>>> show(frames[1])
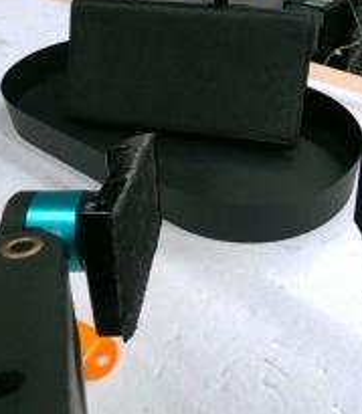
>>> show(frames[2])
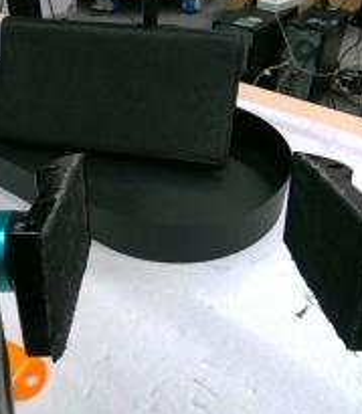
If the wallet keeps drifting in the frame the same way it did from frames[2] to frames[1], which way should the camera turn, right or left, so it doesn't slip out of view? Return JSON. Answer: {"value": "right"}
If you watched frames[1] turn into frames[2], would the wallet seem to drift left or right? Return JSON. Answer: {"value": "left"}
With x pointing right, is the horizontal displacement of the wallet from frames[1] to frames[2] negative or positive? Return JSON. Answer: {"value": "negative"}
